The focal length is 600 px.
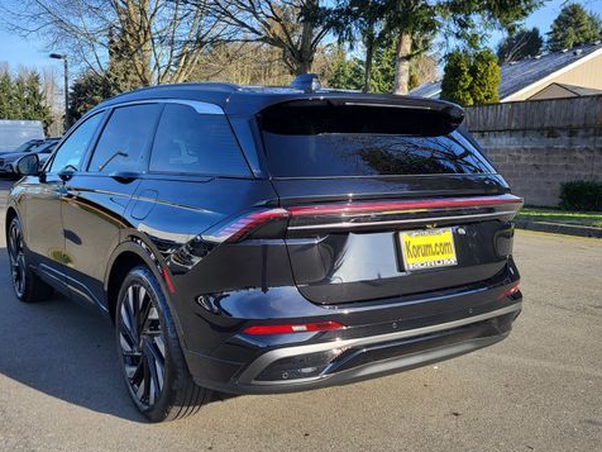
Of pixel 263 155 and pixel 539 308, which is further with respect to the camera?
pixel 539 308

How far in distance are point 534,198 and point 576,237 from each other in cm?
594

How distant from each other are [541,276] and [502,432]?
4.34 metres

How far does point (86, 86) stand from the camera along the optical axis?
42518mm

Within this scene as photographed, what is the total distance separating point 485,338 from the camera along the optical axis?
3231 mm

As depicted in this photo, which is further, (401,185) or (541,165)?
(541,165)

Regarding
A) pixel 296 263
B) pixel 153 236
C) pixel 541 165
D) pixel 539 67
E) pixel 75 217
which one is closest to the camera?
pixel 296 263

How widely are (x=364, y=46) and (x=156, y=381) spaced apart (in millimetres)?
15544

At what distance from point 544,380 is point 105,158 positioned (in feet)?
10.4

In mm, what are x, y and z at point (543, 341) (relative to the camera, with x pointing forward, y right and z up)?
(4722, 1848, -885)

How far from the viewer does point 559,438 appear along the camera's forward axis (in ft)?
10.2

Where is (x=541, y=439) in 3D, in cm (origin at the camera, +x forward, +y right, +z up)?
(310, 122, -108)

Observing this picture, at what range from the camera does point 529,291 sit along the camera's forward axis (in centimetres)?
632

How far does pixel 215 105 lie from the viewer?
3039 mm

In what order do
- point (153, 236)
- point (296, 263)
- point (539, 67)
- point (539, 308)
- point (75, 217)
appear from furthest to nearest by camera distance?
1. point (539, 67)
2. point (539, 308)
3. point (75, 217)
4. point (153, 236)
5. point (296, 263)

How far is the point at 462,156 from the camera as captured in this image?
3.35m

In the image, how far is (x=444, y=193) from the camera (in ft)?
9.86

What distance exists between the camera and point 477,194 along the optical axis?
3.18 m

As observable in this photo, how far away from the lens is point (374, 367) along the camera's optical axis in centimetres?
274

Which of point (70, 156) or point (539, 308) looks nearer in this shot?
point (70, 156)

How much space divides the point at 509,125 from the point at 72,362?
1663cm

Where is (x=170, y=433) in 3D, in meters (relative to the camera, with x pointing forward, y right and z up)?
(3.02, -0.67, -1.06)

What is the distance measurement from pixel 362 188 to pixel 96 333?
2818mm
